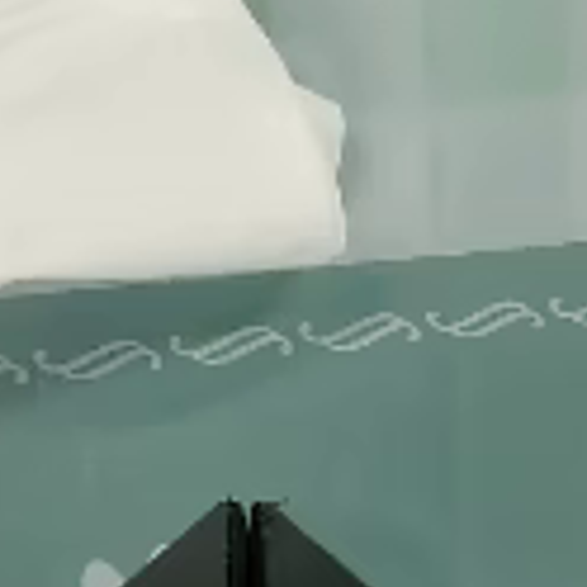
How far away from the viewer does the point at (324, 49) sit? Around 29.9 cm.
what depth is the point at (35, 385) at Approximately 30.1 cm.
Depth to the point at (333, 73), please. 30.1 cm.
